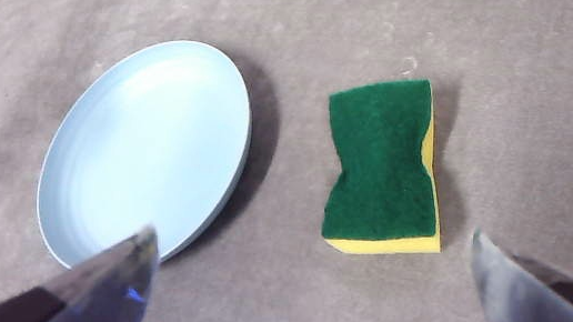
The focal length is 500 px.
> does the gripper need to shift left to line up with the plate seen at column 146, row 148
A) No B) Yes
B
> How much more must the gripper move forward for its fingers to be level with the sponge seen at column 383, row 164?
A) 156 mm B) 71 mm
A
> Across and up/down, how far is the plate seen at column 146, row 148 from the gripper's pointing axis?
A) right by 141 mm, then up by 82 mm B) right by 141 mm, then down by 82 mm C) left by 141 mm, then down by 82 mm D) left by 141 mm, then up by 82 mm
C
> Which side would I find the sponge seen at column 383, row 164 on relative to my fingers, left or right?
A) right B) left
A
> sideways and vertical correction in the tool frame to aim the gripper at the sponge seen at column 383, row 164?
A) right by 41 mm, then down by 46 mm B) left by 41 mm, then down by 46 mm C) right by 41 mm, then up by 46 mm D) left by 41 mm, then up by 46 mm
A
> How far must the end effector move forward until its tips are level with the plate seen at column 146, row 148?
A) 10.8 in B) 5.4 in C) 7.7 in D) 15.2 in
A
